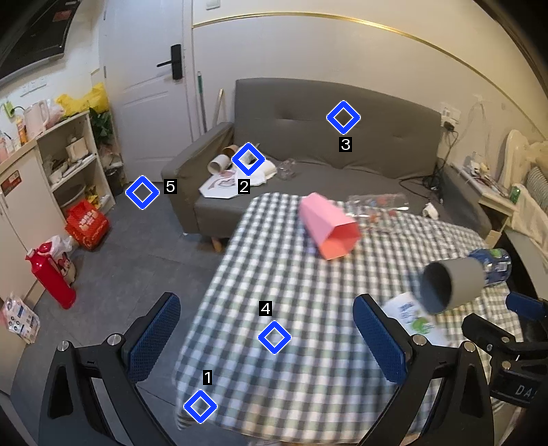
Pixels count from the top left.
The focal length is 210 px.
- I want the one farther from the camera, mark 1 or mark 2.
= mark 2
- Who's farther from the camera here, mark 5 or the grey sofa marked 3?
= mark 5
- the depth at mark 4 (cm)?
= 21.0
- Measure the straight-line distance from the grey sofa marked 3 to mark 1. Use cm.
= 116.1
